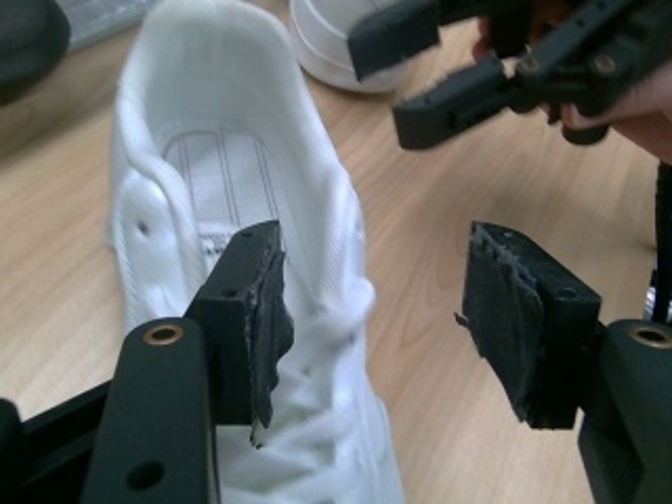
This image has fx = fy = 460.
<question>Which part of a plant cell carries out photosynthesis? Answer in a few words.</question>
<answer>The chloroplast</answer>
<question>How far does the camera sit from the surface at (177, 61)? No need to be exact. Spell it out.</question>
<answer>seven inches</answer>
<question>camera to the surface at (515, 320) longer than camera to the surface at (87, 385)?</question>
<answer>nope</answer>
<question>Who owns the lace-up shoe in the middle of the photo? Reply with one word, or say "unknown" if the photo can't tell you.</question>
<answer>Unknown</answer>
<question>Which sits closer to the camera, the surface at (633, 328) or the sneaker seen at (219, 158), in this frame?</question>
<answer>the surface at (633, 328)</answer>
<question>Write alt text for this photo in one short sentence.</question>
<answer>A white lace-up shoe on a wood-grain surface, seen past black gripper jaws.</answer>
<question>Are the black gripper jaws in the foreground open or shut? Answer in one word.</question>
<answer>Open</answer>
<question>For this image, is the camera closer to the surface at (137, 28) or not, when compared with the surface at (616, 267)?</question>
<answer>yep</answer>
